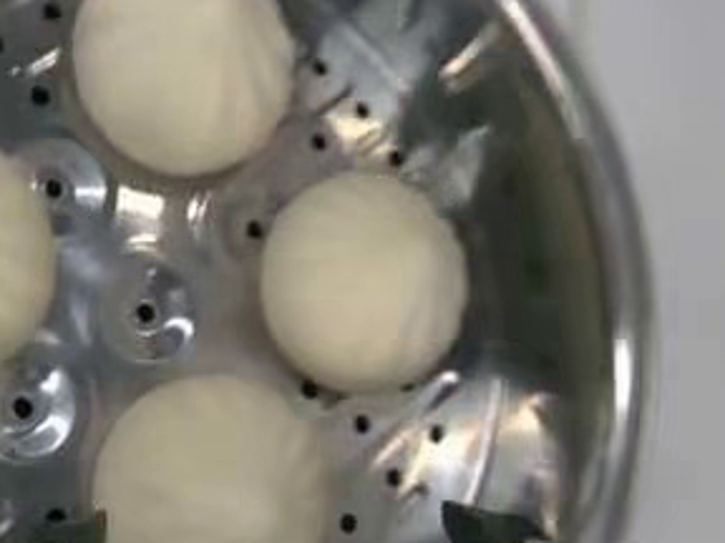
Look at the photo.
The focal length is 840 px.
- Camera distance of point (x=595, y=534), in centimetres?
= 26
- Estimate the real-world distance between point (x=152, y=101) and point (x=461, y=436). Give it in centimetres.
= 16
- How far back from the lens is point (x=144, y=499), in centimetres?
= 24
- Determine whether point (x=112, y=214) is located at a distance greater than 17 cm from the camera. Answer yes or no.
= yes
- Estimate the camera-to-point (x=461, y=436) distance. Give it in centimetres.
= 30
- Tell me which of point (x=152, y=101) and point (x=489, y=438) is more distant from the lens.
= point (x=489, y=438)
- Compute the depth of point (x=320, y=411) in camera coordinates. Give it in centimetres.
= 29
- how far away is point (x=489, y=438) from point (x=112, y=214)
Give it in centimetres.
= 15
